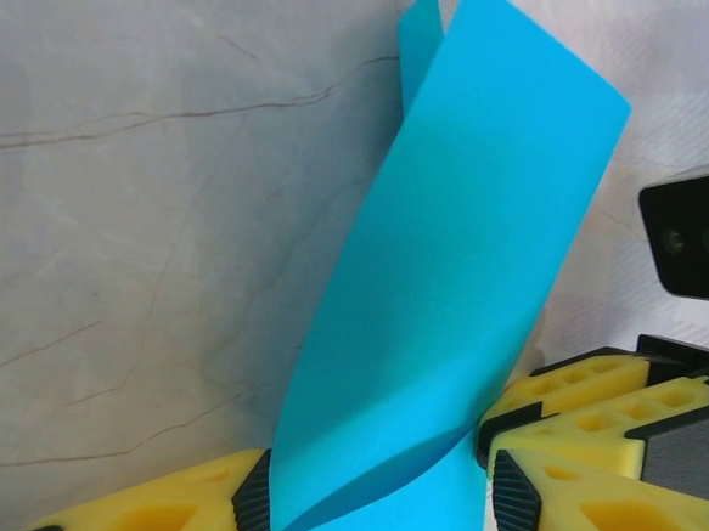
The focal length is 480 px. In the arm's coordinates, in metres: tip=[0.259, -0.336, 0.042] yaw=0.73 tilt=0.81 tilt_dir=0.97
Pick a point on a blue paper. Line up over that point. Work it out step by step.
Blue paper: pixel (420, 27)
Going straight down, the gripper lands at: (340, 446)
Offset right in the image ≈ 0.024 m
Offset up in the image ≈ 0.084 m
Image right, in the arm's axes = (cos(yaw), sin(yaw)) = (cos(0.73), sin(0.73)) = (0.745, 0.667)
Image up, in the arm's axes = (-sin(yaw), cos(yaw)) = (-0.667, 0.745)
Move = offset right × image right + offset up × image up = 0.024 × (0.745, 0.667) + 0.084 × (-0.667, 0.745) = (-0.038, 0.079) m
Target = tip + move = (0.259, -0.336) + (-0.038, 0.079) = (0.221, -0.257) m
Distance to move = √((-0.038)² + 0.079²) = 0.088 m
Already lined up (within 0.02 m)? 0.088 ≥ 0.02, so no
